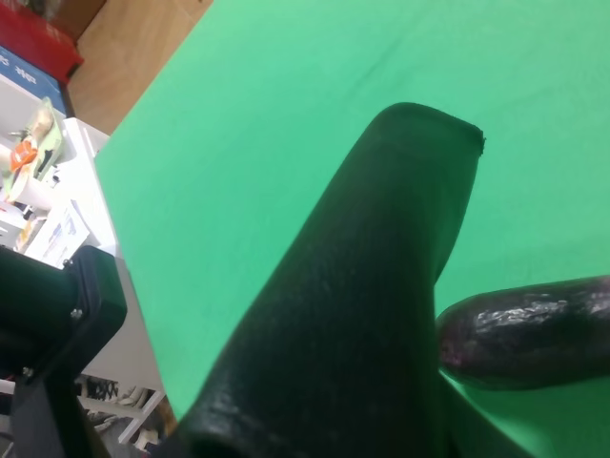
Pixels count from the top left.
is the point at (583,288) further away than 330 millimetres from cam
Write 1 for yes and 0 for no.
0
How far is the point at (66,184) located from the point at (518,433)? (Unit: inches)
51.7
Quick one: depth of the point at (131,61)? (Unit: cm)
271.4
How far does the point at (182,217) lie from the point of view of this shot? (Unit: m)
0.509
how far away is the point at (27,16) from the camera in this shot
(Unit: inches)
117.2
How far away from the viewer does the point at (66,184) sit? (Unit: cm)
137.8
